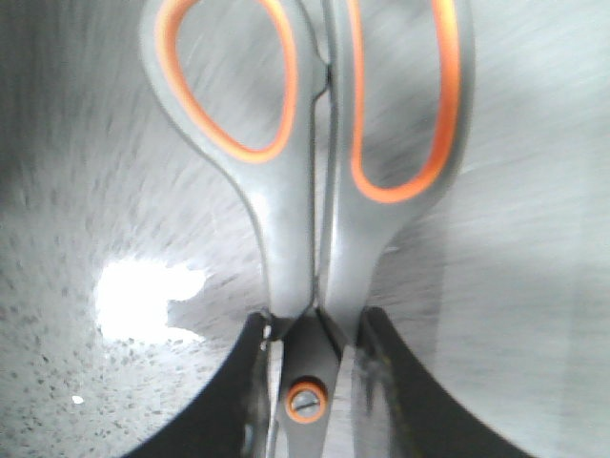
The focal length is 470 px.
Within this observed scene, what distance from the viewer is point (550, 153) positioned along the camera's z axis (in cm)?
21.2

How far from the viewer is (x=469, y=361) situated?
0.205 meters

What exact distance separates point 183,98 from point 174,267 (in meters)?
0.108

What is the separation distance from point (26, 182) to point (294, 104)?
0.146m

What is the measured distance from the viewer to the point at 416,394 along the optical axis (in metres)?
0.078

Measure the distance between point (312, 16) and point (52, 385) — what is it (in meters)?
0.186

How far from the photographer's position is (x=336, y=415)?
19.9 centimetres

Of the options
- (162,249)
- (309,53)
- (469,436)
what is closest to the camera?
(469,436)

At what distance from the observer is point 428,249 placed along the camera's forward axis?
20.6cm

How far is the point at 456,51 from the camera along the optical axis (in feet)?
0.339

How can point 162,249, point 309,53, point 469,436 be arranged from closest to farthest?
point 469,436 → point 309,53 → point 162,249

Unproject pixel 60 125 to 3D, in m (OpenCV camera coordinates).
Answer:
(-0.103, -0.039, 0.195)

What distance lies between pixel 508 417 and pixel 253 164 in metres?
0.172

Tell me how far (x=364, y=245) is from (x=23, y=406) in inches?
6.61

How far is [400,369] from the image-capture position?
3.36 inches

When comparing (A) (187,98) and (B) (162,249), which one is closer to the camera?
(A) (187,98)

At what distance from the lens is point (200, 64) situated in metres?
0.199

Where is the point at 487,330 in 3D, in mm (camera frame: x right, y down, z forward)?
(79, 49, 206)

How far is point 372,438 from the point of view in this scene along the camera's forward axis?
0.215ft

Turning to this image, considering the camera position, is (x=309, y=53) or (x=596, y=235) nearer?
(x=309, y=53)

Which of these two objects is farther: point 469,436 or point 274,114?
point 274,114

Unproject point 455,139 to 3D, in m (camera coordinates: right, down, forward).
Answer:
(0.034, -0.018, 0.107)

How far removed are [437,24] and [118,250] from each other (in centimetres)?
15.1
